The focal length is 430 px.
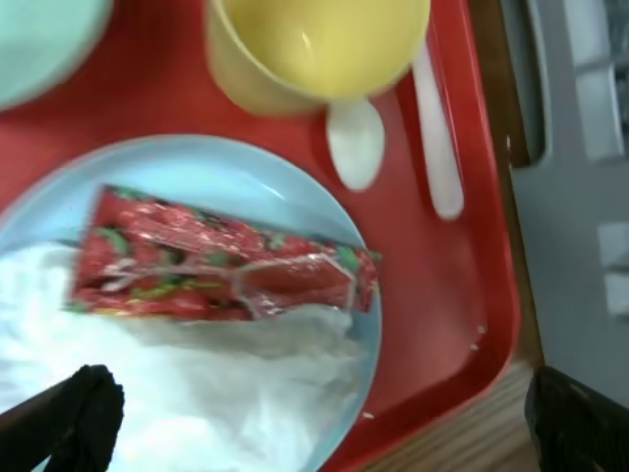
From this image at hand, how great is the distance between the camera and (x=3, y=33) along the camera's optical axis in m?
0.178

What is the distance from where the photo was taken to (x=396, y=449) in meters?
0.263

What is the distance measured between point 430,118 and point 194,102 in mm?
132

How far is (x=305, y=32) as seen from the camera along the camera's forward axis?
0.218 m

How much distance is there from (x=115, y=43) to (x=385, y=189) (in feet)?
0.506

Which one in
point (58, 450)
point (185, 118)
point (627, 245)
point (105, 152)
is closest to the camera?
point (58, 450)

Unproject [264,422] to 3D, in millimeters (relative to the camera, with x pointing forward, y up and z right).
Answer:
(196, -86, -23)

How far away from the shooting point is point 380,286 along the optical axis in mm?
250

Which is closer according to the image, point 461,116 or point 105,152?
point 105,152

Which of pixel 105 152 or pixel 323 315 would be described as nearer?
pixel 105 152

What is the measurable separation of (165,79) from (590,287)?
0.893 ft

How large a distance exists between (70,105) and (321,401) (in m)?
0.180

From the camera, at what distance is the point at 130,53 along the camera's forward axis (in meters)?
0.197

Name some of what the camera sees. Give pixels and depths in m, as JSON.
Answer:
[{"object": "white spoon", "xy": [355, 138], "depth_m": 0.230}, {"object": "red wrapper", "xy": [226, 262], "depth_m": 0.199}, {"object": "white napkin", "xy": [167, 380], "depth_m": 0.186}, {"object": "red tray", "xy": [461, 315], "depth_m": 0.274}, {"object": "light blue plate", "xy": [296, 190], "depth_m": 0.224}, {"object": "white fork", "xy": [437, 131], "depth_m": 0.249}]

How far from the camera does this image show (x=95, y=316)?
18.0 cm

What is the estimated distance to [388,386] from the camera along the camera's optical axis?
25.7 cm

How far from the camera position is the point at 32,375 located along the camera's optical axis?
6.93 inches

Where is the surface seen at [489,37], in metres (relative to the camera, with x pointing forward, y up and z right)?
(0.266, 0.126, 0.111)
